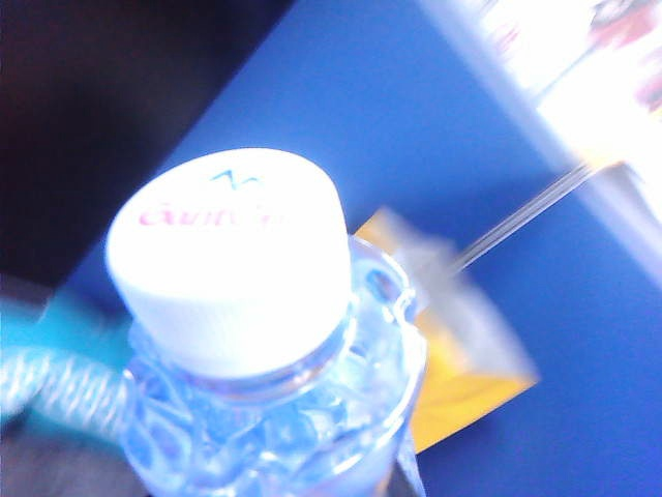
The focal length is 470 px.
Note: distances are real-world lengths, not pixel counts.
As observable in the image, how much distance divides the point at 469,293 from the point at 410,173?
12.6cm

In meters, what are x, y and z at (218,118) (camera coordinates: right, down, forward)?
(-0.095, -0.104, 0.381)

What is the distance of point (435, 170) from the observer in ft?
1.451

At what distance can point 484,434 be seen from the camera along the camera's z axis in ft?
1.414

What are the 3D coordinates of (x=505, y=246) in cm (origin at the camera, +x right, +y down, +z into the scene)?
(16.9, 0.0, 47.4)

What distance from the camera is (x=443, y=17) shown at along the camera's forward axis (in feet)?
1.248

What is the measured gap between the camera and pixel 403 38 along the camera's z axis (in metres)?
0.367

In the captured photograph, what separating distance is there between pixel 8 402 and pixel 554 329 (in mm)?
432

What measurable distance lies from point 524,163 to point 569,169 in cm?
4.8

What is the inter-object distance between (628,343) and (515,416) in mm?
112

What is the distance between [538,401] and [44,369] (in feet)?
1.309

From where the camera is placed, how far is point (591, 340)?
392mm

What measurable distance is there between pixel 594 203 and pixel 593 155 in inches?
2.33

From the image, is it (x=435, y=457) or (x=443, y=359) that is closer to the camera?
(x=443, y=359)

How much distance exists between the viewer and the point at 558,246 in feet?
1.437

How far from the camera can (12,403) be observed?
33.2 cm

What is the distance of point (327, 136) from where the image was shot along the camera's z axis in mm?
407

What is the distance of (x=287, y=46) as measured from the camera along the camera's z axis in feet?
1.158

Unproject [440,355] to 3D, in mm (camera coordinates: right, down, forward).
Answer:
(77, 81, 350)

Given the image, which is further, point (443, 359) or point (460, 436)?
point (460, 436)
